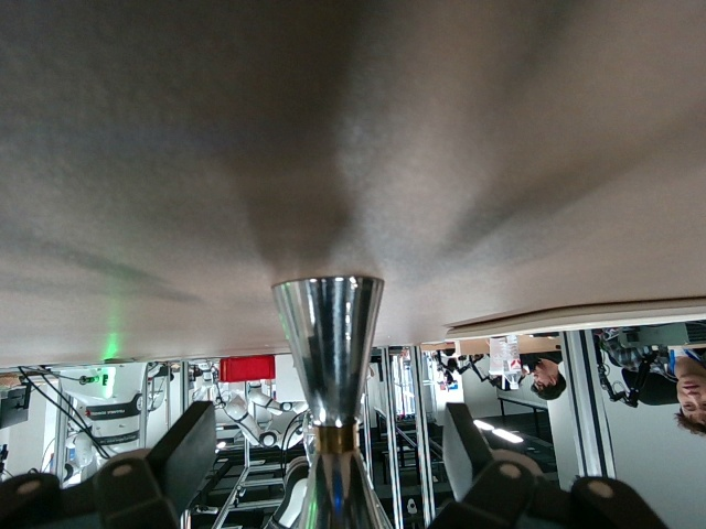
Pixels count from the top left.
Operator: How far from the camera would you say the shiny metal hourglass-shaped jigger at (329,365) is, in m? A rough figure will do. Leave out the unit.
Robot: 0.14
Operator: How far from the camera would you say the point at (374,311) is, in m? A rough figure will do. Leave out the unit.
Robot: 0.15
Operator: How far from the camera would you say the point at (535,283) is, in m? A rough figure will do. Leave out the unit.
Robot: 0.19
